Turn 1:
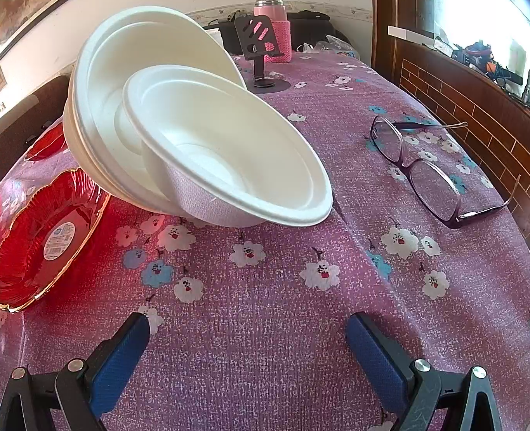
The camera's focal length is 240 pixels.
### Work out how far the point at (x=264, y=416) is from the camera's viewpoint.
It's roughly 8 centimetres from the lens.

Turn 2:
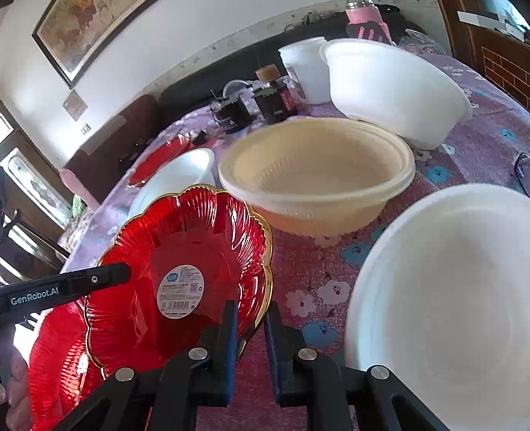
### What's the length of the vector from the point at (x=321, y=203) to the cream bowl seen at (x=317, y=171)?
Approximately 10 centimetres.

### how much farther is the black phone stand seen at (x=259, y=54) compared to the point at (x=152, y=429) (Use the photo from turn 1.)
by 23 centimetres

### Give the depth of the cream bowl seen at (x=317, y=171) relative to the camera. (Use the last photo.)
Somewhere near 22 centimetres.

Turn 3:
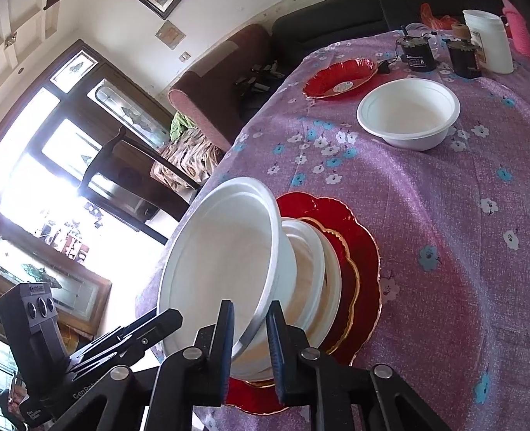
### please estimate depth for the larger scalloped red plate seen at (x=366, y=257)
Its depth is about 16 centimetres.

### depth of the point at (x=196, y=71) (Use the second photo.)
It's 143 centimetres away.

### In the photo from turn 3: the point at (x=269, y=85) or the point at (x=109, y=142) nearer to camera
The nearer one is the point at (x=109, y=142).

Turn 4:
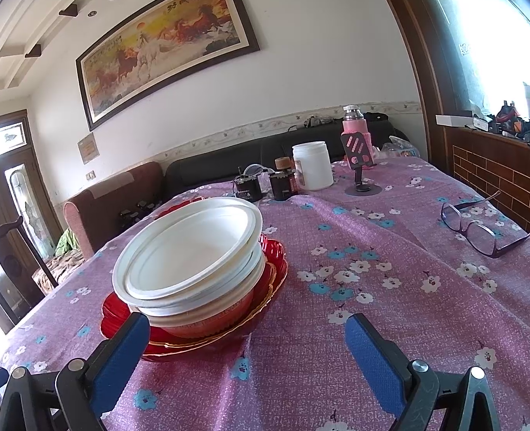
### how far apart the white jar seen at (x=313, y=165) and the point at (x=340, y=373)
The distance is about 46 centimetres.

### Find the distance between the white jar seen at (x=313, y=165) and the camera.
Estimated at 53 centimetres.

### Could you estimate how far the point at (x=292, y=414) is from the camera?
Roughly 11 centimetres from the viewpoint.

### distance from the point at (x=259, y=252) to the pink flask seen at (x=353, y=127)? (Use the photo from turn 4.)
Close to 54 centimetres.

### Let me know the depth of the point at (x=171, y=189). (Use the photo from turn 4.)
Its depth is about 182 centimetres.

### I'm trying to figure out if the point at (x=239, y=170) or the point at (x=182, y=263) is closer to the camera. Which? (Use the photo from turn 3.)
The point at (x=182, y=263) is in front.

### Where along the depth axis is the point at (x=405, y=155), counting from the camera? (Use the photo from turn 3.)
Estimated at 22 centimetres.

